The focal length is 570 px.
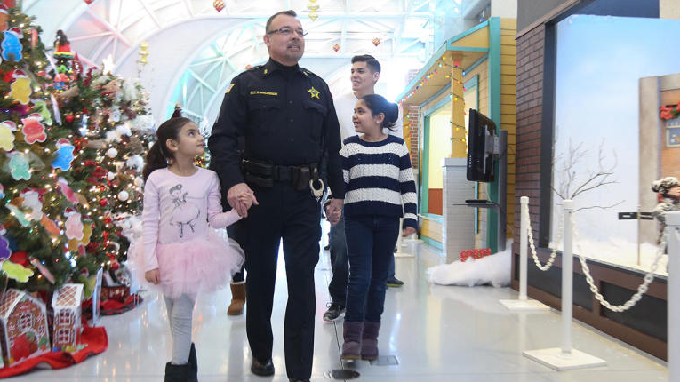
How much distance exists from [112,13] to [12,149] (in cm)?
1836

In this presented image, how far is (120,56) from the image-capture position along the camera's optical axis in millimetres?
21252

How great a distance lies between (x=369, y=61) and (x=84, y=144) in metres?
2.71

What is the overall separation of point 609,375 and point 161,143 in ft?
9.33

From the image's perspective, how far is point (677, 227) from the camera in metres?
2.32

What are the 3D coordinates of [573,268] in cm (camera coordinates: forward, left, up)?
(485, -202, -67)

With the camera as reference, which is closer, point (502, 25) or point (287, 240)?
point (287, 240)

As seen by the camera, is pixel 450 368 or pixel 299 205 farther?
pixel 450 368

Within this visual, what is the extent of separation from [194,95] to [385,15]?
12.0m

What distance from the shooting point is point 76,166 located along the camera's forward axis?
5091mm

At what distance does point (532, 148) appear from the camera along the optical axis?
5.78m

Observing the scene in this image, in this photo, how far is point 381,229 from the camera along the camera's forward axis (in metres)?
3.40

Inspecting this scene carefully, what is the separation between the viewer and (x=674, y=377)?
2.27 meters

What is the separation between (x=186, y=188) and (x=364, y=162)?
3.67 ft

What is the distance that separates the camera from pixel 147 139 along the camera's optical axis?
6.97m

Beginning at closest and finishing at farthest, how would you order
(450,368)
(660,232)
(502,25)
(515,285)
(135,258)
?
(135,258) < (450,368) < (660,232) < (515,285) < (502,25)

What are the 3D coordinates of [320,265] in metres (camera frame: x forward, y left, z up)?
(7.89, 0.26, -1.02)

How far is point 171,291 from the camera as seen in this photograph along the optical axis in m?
2.71

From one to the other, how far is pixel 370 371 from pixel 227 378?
2.71 feet

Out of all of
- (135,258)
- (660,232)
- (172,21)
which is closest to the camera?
(135,258)

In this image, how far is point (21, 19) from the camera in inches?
153

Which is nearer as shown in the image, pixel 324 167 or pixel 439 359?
pixel 324 167

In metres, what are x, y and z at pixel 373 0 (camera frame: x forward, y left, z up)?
(22.76, -1.39, 7.76)
